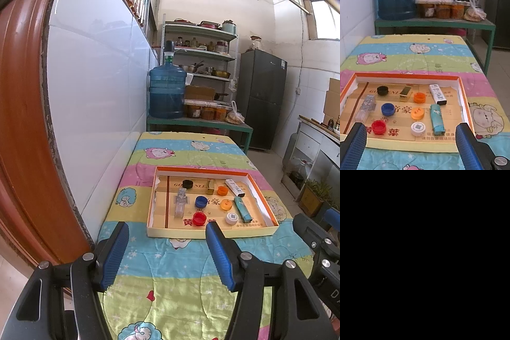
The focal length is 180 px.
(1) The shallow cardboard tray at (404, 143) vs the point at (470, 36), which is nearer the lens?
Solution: Closer: the shallow cardboard tray at (404, 143)
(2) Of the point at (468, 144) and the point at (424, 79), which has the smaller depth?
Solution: It's the point at (468, 144).
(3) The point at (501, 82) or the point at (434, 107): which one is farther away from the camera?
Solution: The point at (501, 82) is further.
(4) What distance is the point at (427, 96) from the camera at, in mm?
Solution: Depth: 458 mm.
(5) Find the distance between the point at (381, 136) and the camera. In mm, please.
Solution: Somewhere near 342 mm.
